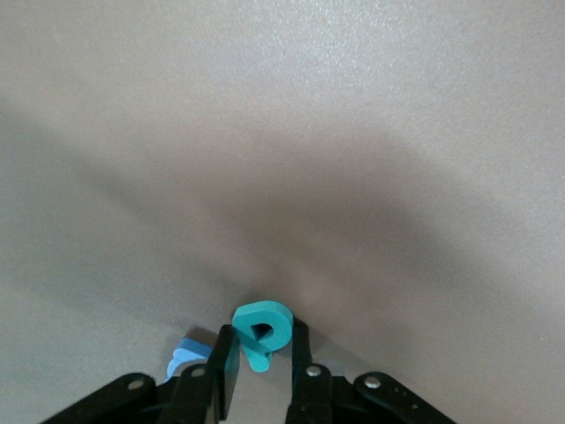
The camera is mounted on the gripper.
Question: Tell me how far into the scene the surface at (426,360) sits, measured from the camera.
Answer: 154 millimeters

Question: Camera-to-surface at (130,382) range?
Answer: 108 millimeters

Question: Give an estimate of the distance between the surface at (523,128) and the surface at (387,114).
Answer: 49 millimeters

Question: The surface at (523,128) or the surface at (527,317): which one is farther away from the camera?
Answer: the surface at (527,317)

Question: How far are the surface at (130,382) and the surface at (167,157) from each other?
Answer: 82 millimeters

Question: Tell me the distance between the surface at (426,360) and the surface at (527,317).
Answer: 46 millimeters

